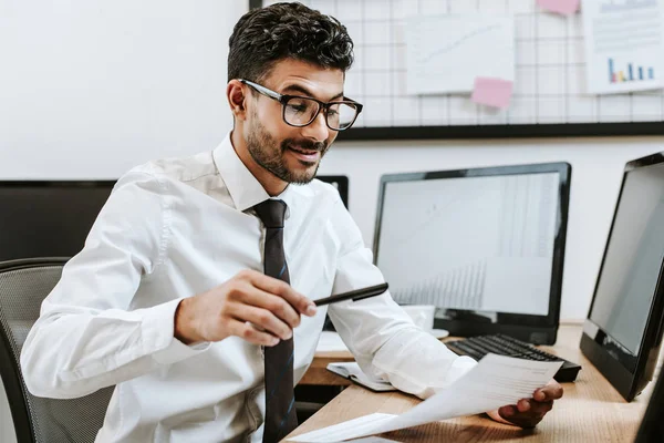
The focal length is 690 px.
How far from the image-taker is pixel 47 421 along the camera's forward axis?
1.16 meters

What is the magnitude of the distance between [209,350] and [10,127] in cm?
129

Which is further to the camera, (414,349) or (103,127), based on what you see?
(103,127)

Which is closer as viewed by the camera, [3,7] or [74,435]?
[74,435]

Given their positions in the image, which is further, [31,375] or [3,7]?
[3,7]

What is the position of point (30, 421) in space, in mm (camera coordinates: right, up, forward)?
(-491, -325, 1126)

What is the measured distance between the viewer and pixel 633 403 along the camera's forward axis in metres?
1.05

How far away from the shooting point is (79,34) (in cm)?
203

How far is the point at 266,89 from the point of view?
1.14 metres

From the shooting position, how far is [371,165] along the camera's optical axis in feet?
6.44

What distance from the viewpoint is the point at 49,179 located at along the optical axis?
1795mm

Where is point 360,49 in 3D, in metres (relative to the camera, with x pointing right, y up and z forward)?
(0.08, 0.48, 1.94)

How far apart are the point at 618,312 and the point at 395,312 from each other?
1.30ft

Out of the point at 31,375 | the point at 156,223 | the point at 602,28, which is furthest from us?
the point at 602,28

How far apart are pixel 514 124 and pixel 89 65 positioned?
1234 mm

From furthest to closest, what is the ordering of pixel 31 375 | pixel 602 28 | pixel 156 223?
pixel 602 28 > pixel 156 223 > pixel 31 375

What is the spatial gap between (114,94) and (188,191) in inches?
40.4

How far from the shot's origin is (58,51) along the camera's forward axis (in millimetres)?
2031

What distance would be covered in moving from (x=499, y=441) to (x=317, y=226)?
55 cm

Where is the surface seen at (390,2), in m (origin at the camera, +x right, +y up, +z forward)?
(0.16, 0.61, 1.92)

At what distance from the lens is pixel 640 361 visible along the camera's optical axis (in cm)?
100

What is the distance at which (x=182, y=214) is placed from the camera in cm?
114

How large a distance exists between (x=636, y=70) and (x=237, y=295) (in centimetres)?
148
